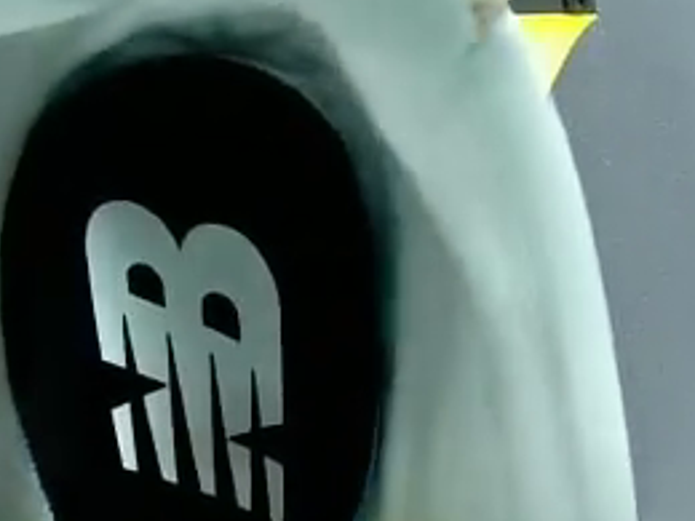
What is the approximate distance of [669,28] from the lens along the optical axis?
0.418 ft

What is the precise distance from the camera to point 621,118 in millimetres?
126

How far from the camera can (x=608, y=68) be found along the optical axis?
0.416ft

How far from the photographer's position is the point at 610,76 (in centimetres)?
12.7

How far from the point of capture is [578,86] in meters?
0.13

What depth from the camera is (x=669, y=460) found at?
12.5cm

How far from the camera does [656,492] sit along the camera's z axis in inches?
4.89

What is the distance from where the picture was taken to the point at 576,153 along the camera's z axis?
0.13 m

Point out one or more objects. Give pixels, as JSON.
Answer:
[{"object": "dark insole", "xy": [183, 316]}]

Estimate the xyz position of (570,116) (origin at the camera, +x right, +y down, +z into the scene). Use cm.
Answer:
(5.4, -3.6, 12.6)

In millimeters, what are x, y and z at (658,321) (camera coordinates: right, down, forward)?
(78, 12, 125)
